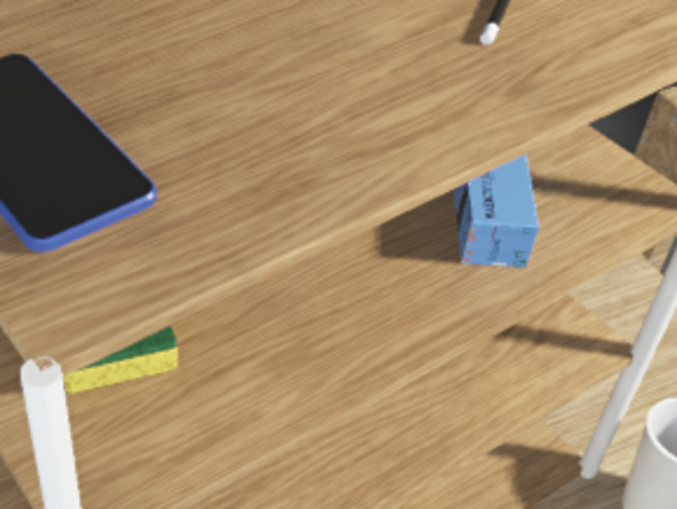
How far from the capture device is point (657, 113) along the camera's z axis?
1.898 m

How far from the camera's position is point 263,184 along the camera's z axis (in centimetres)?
53.1

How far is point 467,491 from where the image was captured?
974mm

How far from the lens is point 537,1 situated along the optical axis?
67.3cm

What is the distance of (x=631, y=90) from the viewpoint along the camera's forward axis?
0.613 metres

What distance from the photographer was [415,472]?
794mm

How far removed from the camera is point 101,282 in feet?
1.551
